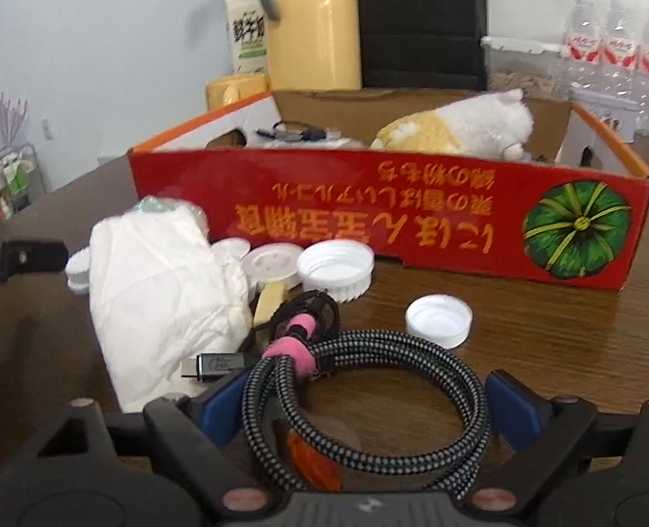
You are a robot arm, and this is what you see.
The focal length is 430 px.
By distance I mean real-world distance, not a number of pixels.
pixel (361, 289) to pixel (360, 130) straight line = 265 millimeters
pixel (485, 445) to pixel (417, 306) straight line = 88 millimeters
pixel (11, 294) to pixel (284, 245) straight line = 229 millimeters
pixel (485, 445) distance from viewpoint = 117 millimeters
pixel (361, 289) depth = 222 millimeters
